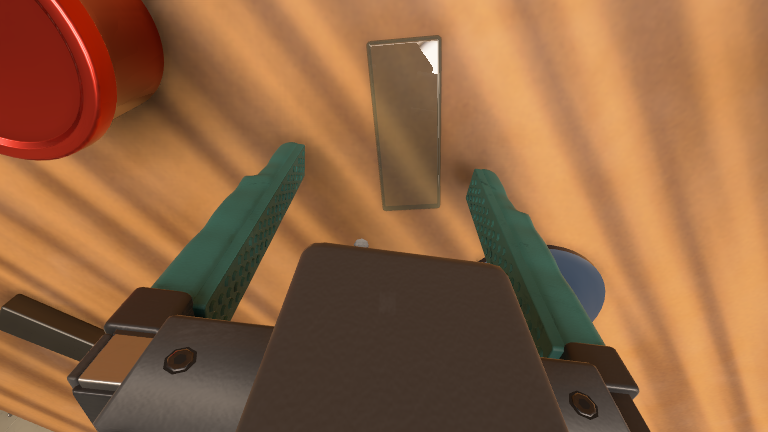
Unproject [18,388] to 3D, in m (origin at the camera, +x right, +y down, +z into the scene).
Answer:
(-0.332, 0.157, 0.311)

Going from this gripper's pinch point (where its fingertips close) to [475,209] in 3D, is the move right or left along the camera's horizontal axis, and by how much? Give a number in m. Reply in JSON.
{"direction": "right", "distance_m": 0.038}

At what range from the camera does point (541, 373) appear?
0.037m

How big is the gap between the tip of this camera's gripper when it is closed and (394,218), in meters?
0.037

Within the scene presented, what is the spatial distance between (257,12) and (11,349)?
0.344m

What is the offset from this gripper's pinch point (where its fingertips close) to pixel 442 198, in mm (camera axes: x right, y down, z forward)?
(30, 12, 21)

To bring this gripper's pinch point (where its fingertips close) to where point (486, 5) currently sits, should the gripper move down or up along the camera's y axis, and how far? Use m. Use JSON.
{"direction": "up", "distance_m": 0.064}

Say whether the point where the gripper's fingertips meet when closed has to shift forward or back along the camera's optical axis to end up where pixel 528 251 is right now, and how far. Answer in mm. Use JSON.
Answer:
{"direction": "back", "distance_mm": 57}

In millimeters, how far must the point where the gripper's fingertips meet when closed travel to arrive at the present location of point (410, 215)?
37

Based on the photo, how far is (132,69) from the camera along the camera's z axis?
0.436ft

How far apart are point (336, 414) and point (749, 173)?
241 millimetres

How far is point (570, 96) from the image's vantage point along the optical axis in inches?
6.17

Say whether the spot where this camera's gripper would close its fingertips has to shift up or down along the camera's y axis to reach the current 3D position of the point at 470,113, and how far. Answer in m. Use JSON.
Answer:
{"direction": "up", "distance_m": 0.027}

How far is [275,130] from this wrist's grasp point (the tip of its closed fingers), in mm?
60

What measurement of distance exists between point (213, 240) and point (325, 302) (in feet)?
0.221

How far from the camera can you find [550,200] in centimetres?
18.6

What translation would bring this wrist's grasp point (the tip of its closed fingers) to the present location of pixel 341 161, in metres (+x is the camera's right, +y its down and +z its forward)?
(-0.024, -0.007, 0.011)

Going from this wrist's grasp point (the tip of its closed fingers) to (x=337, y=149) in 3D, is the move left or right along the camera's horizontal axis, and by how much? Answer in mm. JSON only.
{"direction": "left", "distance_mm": 26}

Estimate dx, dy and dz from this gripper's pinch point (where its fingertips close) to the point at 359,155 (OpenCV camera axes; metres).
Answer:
(-0.015, -0.010, 0.009)

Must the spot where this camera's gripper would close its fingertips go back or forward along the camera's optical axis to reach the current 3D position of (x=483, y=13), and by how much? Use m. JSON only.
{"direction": "back", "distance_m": 0.027}
